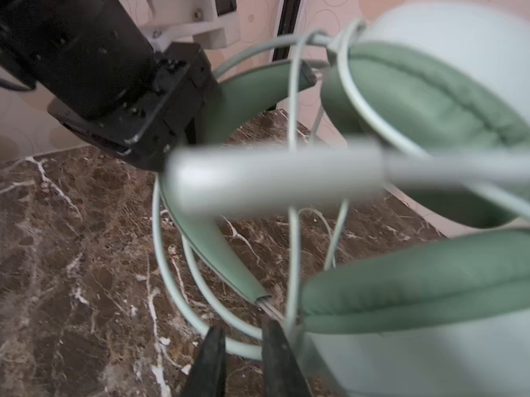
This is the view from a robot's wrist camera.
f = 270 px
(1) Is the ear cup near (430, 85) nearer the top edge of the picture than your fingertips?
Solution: Yes.
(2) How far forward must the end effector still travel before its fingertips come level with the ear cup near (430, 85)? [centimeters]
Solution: 2.5 cm.
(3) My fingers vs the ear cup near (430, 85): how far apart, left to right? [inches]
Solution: Right 2.3 in.
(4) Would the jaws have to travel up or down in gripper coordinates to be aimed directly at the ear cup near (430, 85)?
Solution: Up.
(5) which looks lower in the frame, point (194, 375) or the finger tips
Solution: Point (194, 375).
